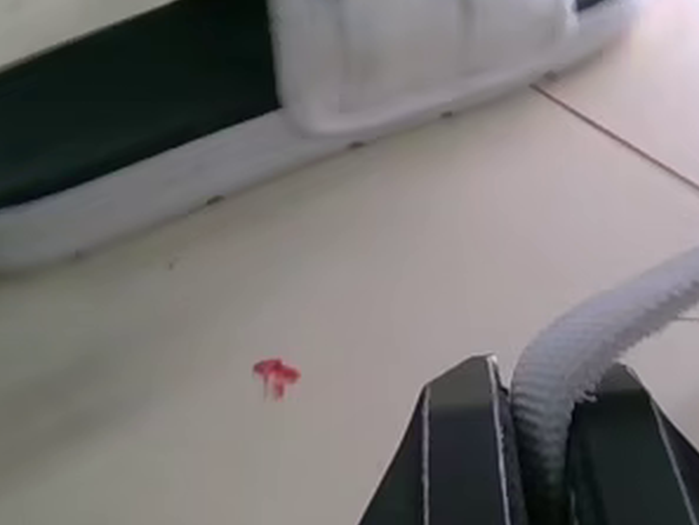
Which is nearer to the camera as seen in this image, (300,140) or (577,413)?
(577,413)

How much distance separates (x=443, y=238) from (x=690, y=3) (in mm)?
151

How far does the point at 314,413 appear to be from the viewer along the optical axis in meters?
0.206

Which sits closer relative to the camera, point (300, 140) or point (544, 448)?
point (544, 448)

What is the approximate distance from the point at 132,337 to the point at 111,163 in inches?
2.06

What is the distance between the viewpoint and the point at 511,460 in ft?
0.233

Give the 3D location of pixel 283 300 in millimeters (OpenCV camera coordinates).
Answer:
(-16, 10, 237)

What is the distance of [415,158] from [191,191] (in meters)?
0.065

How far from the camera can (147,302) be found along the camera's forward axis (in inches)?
9.68

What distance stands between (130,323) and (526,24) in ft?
0.471

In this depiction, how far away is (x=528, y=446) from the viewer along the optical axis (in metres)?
0.075

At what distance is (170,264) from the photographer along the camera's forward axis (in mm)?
256

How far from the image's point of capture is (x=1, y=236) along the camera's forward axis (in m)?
0.255

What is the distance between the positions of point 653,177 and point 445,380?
0.192 m

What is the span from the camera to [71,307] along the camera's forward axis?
249 millimetres

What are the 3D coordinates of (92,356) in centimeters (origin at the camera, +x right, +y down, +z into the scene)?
(-6.3, 2.4, 23.3)

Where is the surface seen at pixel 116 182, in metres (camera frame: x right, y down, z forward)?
(-0.062, -0.021, 0.258)

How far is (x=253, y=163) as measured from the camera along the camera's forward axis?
0.864 feet

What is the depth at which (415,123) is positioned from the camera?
28.1 cm
